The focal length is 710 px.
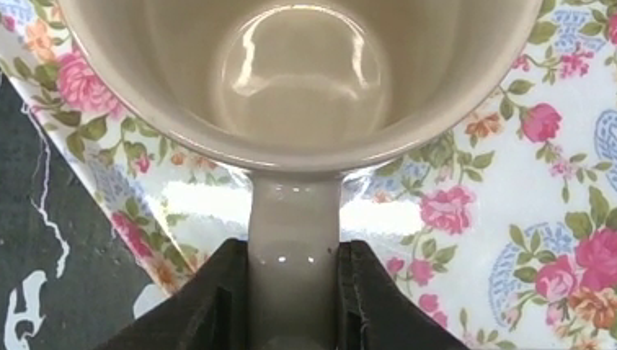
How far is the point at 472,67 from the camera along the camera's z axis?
0.395ft

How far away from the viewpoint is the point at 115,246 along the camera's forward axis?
263 mm

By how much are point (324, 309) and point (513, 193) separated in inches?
5.89

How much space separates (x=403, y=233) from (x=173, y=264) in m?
0.084

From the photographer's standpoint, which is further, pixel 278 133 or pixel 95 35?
pixel 278 133

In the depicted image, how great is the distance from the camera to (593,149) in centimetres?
26.7

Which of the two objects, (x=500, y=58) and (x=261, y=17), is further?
(x=261, y=17)

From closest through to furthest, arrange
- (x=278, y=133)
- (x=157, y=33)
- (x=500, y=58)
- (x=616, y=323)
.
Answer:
1. (x=500, y=58)
2. (x=157, y=33)
3. (x=278, y=133)
4. (x=616, y=323)

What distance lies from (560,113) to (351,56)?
125 millimetres

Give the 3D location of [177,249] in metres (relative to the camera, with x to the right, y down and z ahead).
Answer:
(-0.048, 0.027, 0.260)

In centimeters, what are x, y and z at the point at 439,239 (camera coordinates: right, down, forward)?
(4.9, 2.4, 26.2)

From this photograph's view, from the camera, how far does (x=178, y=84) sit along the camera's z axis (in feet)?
0.517

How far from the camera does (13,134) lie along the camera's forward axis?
0.266 m

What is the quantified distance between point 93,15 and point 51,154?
157 millimetres

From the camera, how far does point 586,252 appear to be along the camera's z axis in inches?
10.36

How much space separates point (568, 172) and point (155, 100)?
194 millimetres

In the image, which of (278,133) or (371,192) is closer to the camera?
(278,133)

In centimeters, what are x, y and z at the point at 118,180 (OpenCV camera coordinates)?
(-6.9, 0.2, 26.0)

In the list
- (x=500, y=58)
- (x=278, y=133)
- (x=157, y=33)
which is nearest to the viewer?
(x=500, y=58)

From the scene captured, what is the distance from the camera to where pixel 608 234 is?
0.866 feet

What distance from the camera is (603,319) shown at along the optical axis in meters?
0.261

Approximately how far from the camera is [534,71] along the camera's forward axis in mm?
270

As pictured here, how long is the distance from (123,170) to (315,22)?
11.4 cm
